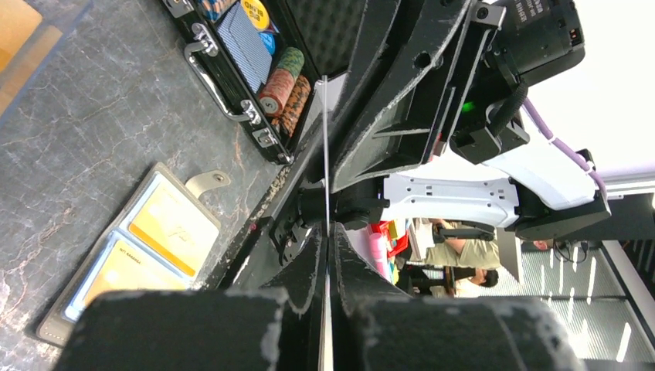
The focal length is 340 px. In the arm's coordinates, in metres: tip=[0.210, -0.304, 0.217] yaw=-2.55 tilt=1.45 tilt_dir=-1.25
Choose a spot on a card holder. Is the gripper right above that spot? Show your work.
Card holder: at (162, 187)
Spot straight below the gripper: (55, 262)
Error right in the image ~ 0.060 m
Error up in the image ~ 0.077 m
Image right, in the arm's axes = (cos(yaw), sin(yaw)) = (cos(-2.55), sin(-2.55)) = (-0.830, -0.558)
Image up, in the arm's axes = (-sin(yaw), cos(yaw)) = (0.558, -0.830)
Move = error right * image right + error up * image up = 0.060 * (-0.830, -0.558) + 0.077 * (0.558, -0.830) = (-0.007, -0.097) m
New position = tip + move = (0.210, -0.304) + (-0.007, -0.097) = (0.203, -0.401) m
Length of the move = sqrt((-0.007)**2 + (-0.097)**2) = 0.097 m
Lined up (within 0.02 m)? 0.097 >= 0.02, so no
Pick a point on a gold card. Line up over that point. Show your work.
Gold card: at (171, 226)
Spot straight below the gripper: (55, 262)
Error right in the image ~ 0.080 m
Error up in the image ~ 0.045 m
Image right, in the arm's axes = (cos(yaw), sin(yaw)) = (cos(-2.55), sin(-2.55)) = (-0.830, -0.558)
Image up, in the arm's axes = (-sin(yaw), cos(yaw)) = (0.558, -0.830)
Move = error right * image right + error up * image up = 0.080 * (-0.830, -0.558) + 0.045 * (0.558, -0.830) = (-0.041, -0.082) m
New position = tip + move = (0.210, -0.304) + (-0.041, -0.082) = (0.169, -0.386) m
Length of the move = sqrt((-0.041)**2 + (-0.082)**2) = 0.092 m
Lined up already (within 0.02 m)? 0.092 >= 0.02, so no
